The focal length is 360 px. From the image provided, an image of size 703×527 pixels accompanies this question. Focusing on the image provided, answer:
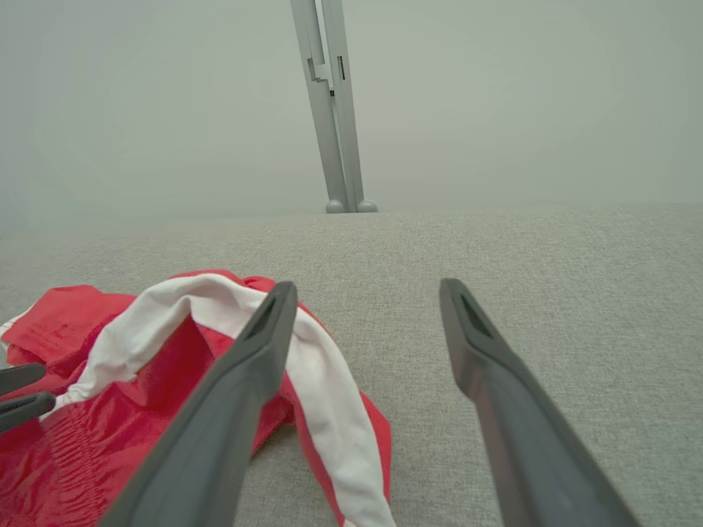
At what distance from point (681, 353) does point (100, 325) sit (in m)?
0.379

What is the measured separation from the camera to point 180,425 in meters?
0.065

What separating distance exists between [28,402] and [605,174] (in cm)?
78.3

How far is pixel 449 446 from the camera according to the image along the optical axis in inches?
7.68

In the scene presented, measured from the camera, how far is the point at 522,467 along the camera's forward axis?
0.196 feet

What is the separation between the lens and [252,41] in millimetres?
602

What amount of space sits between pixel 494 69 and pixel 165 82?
0.580 meters

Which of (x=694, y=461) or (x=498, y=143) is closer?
(x=694, y=461)

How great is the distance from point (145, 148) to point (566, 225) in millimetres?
781

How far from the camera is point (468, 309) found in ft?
0.315

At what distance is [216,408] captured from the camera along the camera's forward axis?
70mm

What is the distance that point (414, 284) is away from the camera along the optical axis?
30.2 centimetres

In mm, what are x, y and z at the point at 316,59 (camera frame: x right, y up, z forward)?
(-57, 341, 602)

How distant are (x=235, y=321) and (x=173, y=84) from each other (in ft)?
2.235

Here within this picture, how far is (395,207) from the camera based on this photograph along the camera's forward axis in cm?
72.9

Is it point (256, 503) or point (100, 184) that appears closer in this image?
point (256, 503)

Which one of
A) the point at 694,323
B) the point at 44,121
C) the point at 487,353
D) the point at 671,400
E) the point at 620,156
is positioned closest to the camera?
the point at 487,353

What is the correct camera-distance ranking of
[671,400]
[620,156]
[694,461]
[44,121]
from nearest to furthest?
1. [694,461]
2. [671,400]
3. [620,156]
4. [44,121]

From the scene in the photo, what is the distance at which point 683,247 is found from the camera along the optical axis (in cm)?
30.4

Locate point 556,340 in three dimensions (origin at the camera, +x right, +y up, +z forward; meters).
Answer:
(0.138, -0.052, 0.240)

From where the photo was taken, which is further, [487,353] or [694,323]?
[694,323]

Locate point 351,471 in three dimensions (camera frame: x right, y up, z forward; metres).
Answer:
(0.000, -0.080, 0.139)

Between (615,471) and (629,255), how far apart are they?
200mm
